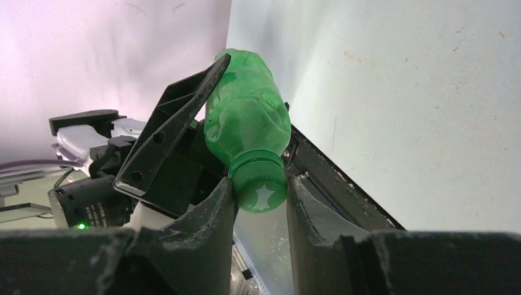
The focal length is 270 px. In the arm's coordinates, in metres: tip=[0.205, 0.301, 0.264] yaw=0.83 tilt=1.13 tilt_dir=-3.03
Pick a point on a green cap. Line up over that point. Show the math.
Green cap: at (263, 195)
Going straight down, the gripper lands at: (466, 130)
Offset right in the picture: about 0.011 m (as if seen from straight overhead; perspective puts the point's pixel left of the landing spot)
Offset up in the picture: about -0.005 m
Picture right, in the arm's axes = (cos(yaw), sin(yaw)) = (cos(0.83), sin(0.83)) = (0.675, 0.738)
Picture up, in the arm's axes = (-sin(yaw), cos(yaw)) = (-0.738, 0.675)
Move = offset right * picture right + offset up * picture up = 0.011 * (0.675, 0.738) + (-0.005) * (-0.738, 0.675) = (0.011, 0.005) m
Target = tip + move = (0.205, 0.301) + (0.011, 0.005) = (0.216, 0.306) m
Distance to move = sqrt(0.011^2 + 0.005^2) = 0.012 m
Lined up already (within 0.02 m)? 0.012 < 0.02, so yes
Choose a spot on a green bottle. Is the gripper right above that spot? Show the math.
Green bottle: at (246, 120)
Going straight down, the gripper lands at: (466, 130)
Offset right in the picture: about -0.028 m
Offset up in the picture: about 0.030 m
Picture right, in the arm's axes = (cos(yaw), sin(yaw)) = (cos(0.83), sin(0.83)) = (0.675, 0.738)
Picture up, in the arm's axes = (-sin(yaw), cos(yaw)) = (-0.738, 0.675)
Move = offset right * picture right + offset up * picture up = -0.028 * (0.675, 0.738) + 0.030 * (-0.738, 0.675) = (-0.041, 0.000) m
Target = tip + move = (0.205, 0.301) + (-0.041, 0.000) = (0.164, 0.301) m
Distance to move = sqrt((-0.041)^2 + 0.000^2) = 0.041 m
Lined up (within 0.02 m)? 0.041 >= 0.02, so no
